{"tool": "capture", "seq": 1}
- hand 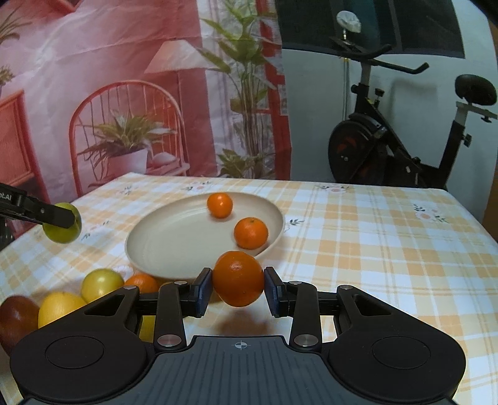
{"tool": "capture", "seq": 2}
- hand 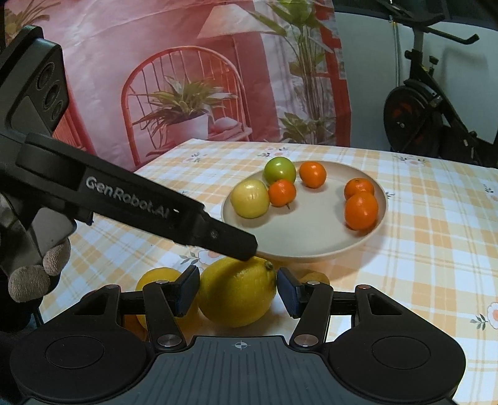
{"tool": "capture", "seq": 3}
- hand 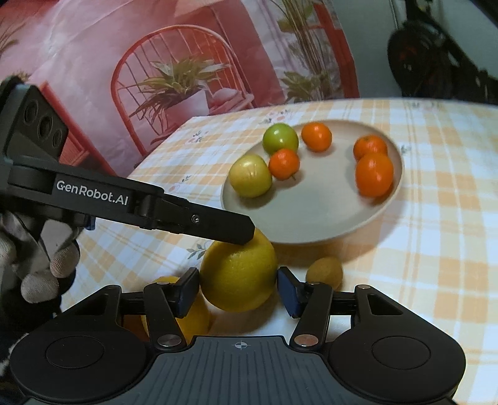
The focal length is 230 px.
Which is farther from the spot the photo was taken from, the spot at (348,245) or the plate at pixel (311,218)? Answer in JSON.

{"estimate": "plate at pixel (311,218)"}

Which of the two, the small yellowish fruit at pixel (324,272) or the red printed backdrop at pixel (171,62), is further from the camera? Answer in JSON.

{"estimate": "red printed backdrop"}

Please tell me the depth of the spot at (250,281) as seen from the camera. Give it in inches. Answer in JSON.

{"estimate_in": 4.9}

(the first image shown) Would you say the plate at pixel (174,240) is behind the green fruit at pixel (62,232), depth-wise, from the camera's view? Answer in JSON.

{"estimate": true}

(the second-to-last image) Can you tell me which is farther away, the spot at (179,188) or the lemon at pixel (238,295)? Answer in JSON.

{"estimate": "spot at (179,188)"}

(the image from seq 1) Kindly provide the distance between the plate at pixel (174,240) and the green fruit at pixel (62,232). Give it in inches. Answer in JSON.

{"estimate_in": 5.7}

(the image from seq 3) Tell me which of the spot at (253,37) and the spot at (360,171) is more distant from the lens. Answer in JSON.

{"estimate": "spot at (253,37)"}

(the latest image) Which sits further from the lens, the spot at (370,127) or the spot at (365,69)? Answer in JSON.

{"estimate": "spot at (365,69)"}

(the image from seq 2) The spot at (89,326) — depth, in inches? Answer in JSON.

{"estimate_in": 2.2}

